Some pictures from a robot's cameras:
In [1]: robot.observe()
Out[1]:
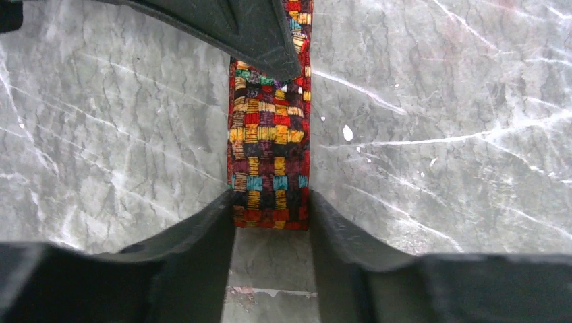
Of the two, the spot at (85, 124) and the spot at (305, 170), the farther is the spot at (85, 124).
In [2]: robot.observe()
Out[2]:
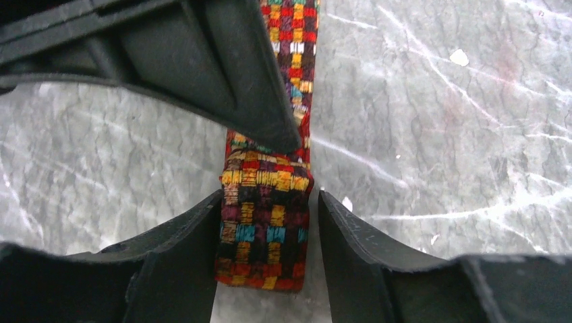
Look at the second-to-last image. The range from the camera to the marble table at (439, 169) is 151 mm.
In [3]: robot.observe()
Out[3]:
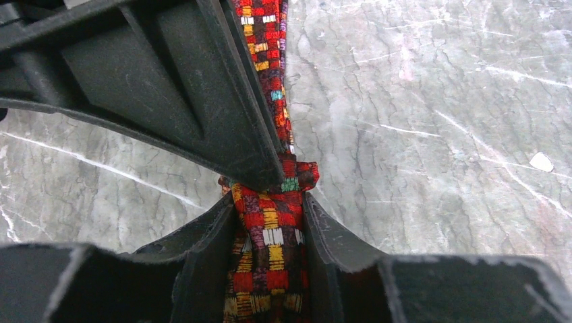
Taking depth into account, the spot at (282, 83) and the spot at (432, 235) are 113 mm apart.
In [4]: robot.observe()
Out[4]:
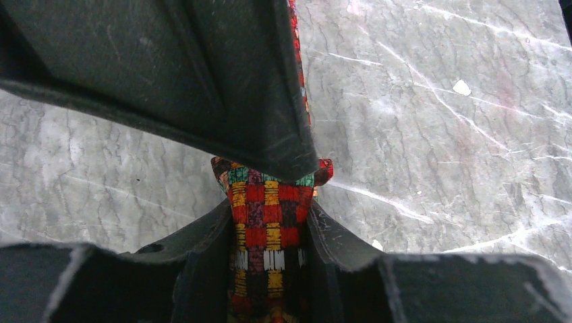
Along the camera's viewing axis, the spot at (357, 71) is 172 mm out.
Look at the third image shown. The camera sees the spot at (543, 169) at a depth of 144 mm.
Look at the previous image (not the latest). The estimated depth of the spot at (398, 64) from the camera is 170 mm.
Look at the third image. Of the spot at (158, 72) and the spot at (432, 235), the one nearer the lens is the spot at (158, 72).
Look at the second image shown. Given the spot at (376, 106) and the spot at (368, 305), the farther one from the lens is the spot at (376, 106).
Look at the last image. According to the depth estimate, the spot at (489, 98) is 169 mm from the camera.
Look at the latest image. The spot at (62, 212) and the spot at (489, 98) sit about 247 mm from each other.
